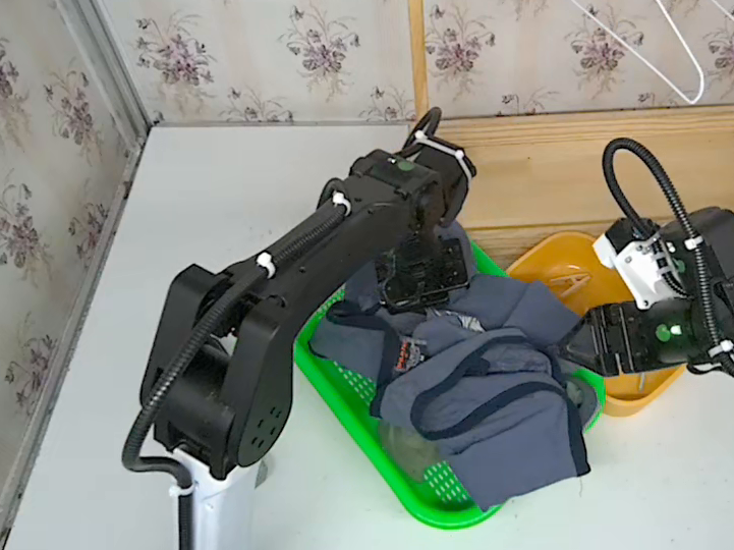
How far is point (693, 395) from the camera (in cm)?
91.3
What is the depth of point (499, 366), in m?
0.826
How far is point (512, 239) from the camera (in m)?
1.035
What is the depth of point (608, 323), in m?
0.692
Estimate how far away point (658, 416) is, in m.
0.913
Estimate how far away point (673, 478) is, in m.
0.865
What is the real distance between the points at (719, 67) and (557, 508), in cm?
73.7
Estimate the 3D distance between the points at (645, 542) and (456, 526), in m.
0.228
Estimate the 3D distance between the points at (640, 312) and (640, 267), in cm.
5.0
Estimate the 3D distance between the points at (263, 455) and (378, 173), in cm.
26.4
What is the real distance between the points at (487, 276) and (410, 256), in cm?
20.0
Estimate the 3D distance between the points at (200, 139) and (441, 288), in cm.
63.3
